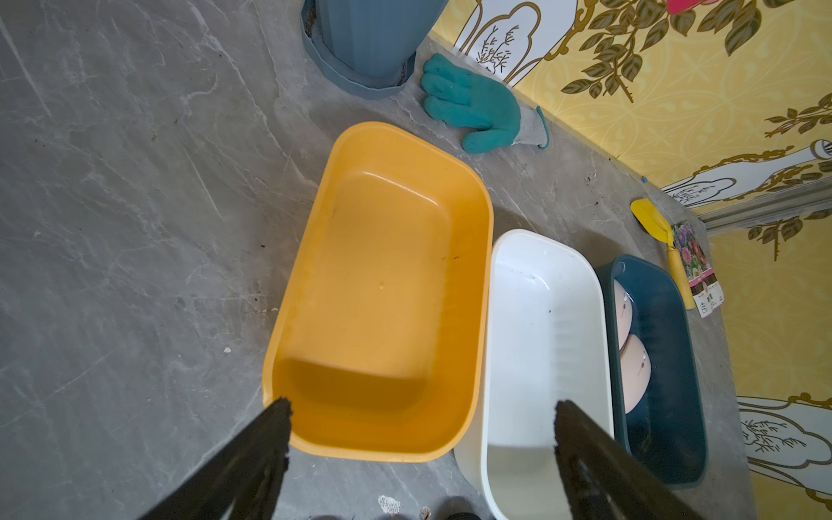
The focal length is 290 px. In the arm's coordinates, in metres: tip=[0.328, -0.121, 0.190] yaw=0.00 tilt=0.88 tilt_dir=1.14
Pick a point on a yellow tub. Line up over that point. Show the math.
Yellow tub: pixel (382, 269)
Spot straight below the gripper: (324, 376)
Error right in the picture: about 0.048 m
Error up in the picture: about 0.092 m
Picture right, in the arm's axes = (cos(yaw), sin(yaw)) = (cos(0.00), sin(0.00)) = (1.000, 0.000)
Picture up, in the arm's axes = (-sin(yaw), cos(yaw)) = (0.000, 1.000)
Move = error right * picture right + error up * picture up = 0.048 * (1.000, 0.000) + 0.092 * (0.000, 1.000) = (0.048, 0.092) m
Goal = tip + move = (0.328, -0.121) + (0.048, 0.092) = (0.376, -0.029) m
Length of the move = sqrt(0.048^2 + 0.092^2) = 0.104 m
Lined up already (within 0.02 m)? 0.104 >= 0.02, so no
